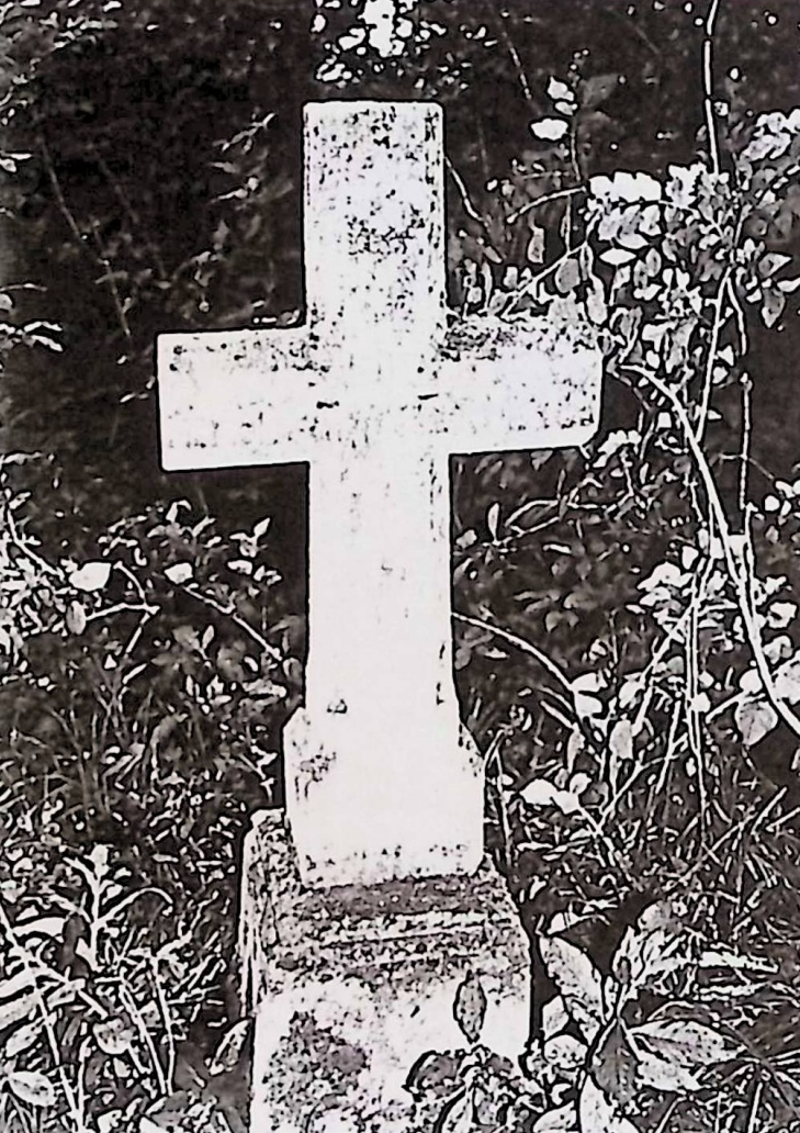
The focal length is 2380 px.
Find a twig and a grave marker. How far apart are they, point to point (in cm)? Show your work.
Twig: at (521, 647), depth ≈ 237.3 cm
Grave marker: at (374, 482), depth ≈ 229.9 cm
Difference in the image plane ≈ 21.9 cm
Depth difference = 237.3 - 229.9 = 7.4 cm
Total distance = √(difference in the image plane² + depth difference²) = √(21.9² + 7.4²) = 23.1 cm
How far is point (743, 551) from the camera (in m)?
2.42
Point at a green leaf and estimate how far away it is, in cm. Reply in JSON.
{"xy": [575, 983], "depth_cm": 245.0}
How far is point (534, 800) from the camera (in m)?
2.40
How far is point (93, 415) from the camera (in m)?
2.25
